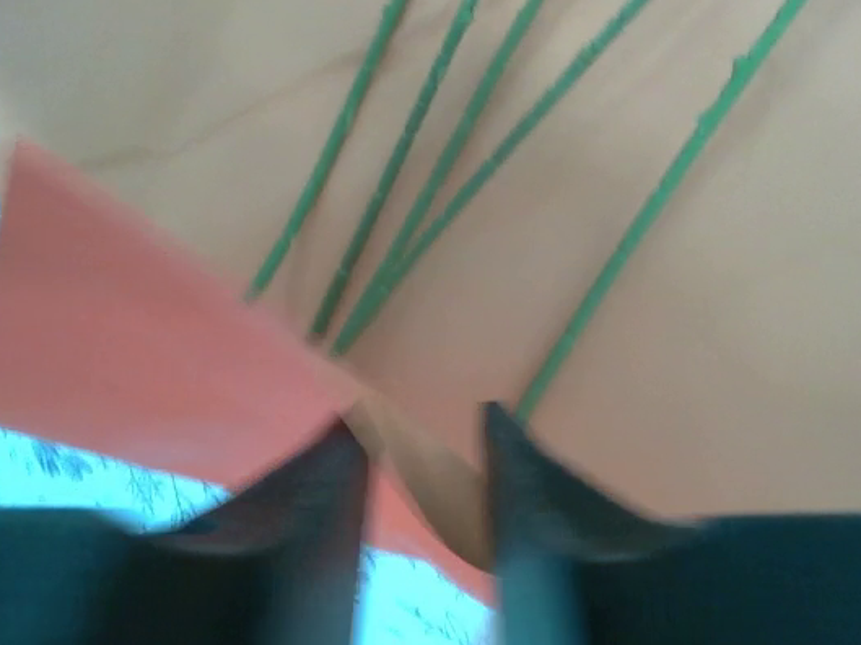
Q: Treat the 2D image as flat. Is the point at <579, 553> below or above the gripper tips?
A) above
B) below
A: B)
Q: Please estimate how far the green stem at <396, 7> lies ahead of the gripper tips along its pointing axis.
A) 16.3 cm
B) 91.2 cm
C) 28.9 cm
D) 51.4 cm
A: A)
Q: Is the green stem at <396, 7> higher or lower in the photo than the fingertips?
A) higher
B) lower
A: A)
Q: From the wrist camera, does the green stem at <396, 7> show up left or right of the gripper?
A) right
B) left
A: B)
